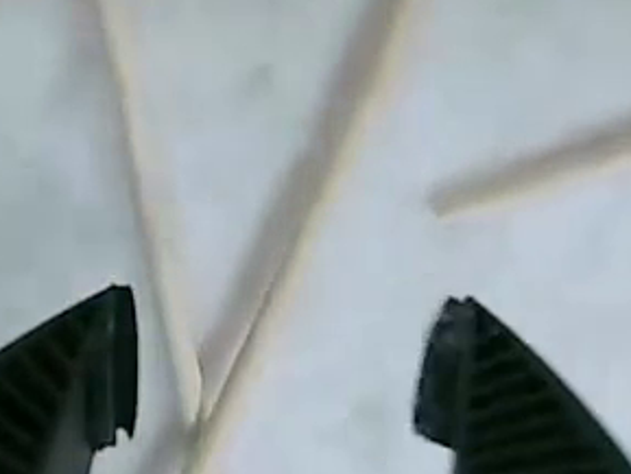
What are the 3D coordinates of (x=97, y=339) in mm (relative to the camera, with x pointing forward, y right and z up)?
(117, -26, -12)

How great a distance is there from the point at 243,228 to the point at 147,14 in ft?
0.140

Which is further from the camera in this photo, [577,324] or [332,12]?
[577,324]

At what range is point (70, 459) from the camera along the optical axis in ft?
0.352

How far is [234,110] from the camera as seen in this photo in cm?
17.2

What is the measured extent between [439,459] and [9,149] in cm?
10.5

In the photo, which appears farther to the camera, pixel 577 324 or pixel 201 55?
pixel 577 324

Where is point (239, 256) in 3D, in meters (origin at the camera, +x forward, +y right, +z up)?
(0.183, -0.014, -0.004)

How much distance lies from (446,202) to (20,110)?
0.257ft

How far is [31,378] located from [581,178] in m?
0.112

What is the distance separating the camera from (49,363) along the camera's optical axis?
0.366 feet

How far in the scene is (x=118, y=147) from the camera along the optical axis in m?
0.173

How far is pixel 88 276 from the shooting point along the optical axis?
182 mm

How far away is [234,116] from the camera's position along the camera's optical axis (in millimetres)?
173

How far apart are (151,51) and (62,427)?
0.270 feet

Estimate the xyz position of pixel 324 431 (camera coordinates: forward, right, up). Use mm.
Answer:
(199, 2, -39)

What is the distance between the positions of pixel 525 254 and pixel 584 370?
28 mm

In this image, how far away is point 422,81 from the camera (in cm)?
17.3

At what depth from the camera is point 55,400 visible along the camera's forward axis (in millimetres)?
106

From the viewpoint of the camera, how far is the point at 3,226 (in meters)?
0.176
